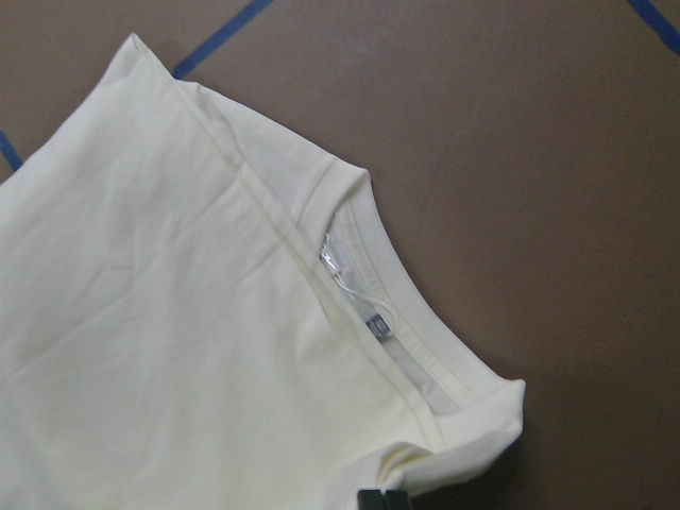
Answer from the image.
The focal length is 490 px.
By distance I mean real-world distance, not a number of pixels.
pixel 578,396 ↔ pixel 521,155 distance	0.147 metres.
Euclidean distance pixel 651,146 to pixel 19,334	0.431 metres.
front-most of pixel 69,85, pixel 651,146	Pixel 651,146.
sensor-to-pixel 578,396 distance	0.287 metres.
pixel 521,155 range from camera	0.301 metres.
